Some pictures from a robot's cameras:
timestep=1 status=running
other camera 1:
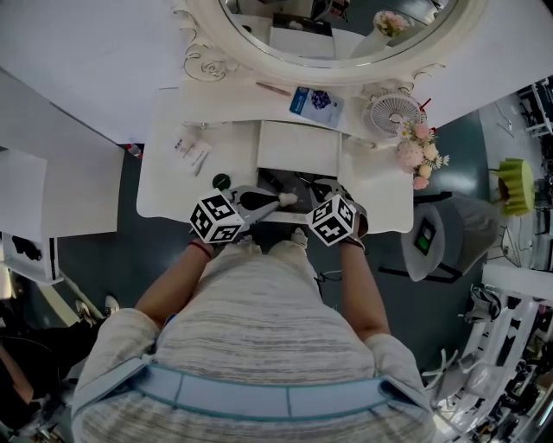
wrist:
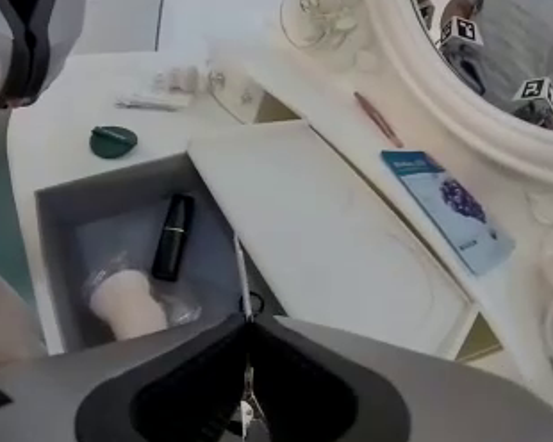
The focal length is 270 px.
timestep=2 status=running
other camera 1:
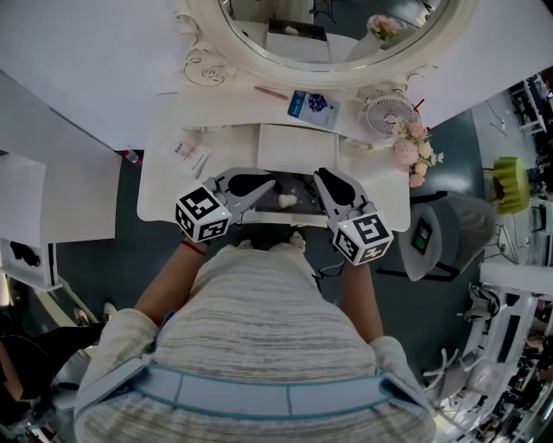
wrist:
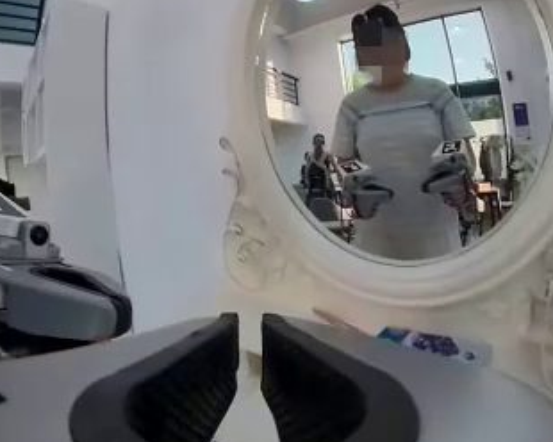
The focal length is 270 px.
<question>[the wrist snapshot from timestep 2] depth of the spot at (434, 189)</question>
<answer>Approximately 0.357 metres.</answer>
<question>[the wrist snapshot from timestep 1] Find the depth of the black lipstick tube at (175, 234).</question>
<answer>Approximately 0.205 metres.</answer>
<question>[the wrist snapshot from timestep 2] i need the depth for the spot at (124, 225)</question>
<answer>Approximately 0.967 metres.</answer>
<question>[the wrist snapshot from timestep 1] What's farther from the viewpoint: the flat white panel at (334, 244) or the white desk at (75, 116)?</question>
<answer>The white desk.</answer>
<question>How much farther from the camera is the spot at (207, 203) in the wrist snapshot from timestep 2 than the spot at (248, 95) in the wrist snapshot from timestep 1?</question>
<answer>0.276 metres.</answer>
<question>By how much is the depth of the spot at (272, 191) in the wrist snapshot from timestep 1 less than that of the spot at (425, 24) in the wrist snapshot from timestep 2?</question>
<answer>0.098 metres.</answer>
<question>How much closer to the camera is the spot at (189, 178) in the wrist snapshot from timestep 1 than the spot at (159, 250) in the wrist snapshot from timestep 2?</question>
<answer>0.573 metres.</answer>
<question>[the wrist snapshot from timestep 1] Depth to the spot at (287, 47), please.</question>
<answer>Approximately 0.392 metres.</answer>
